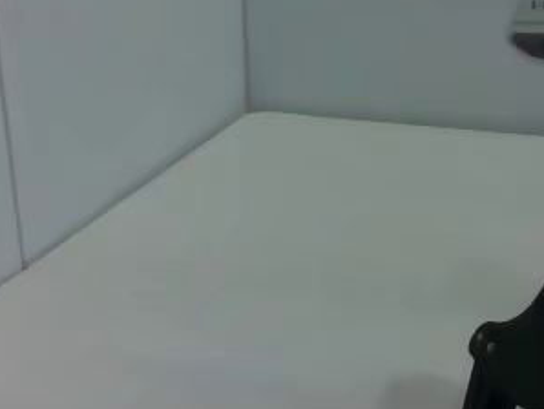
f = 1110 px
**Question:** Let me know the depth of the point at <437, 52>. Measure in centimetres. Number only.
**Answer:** 98.7

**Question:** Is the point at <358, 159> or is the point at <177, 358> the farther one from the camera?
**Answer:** point at <358, 159>

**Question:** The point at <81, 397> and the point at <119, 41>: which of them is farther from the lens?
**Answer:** point at <119, 41>

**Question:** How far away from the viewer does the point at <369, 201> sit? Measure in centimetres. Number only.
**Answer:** 85.8

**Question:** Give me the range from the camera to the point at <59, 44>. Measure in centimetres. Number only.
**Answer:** 75.8

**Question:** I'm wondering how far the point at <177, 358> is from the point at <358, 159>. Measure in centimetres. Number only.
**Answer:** 35.5

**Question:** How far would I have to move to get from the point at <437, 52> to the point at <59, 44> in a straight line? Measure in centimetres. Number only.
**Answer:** 37.2

